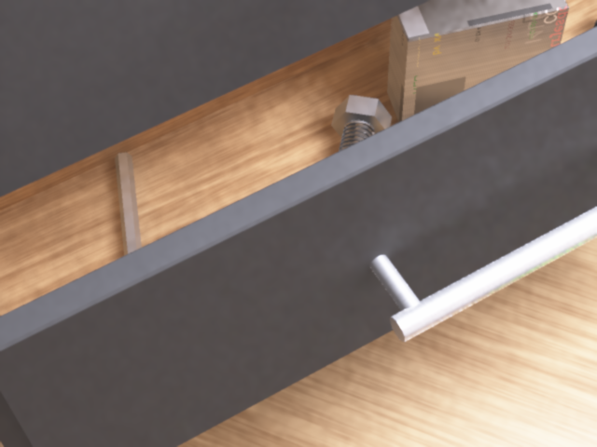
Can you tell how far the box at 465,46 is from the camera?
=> 21.4 in
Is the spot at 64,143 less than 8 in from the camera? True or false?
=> false
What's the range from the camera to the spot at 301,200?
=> 15.6 in
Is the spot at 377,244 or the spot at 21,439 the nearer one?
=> the spot at 377,244
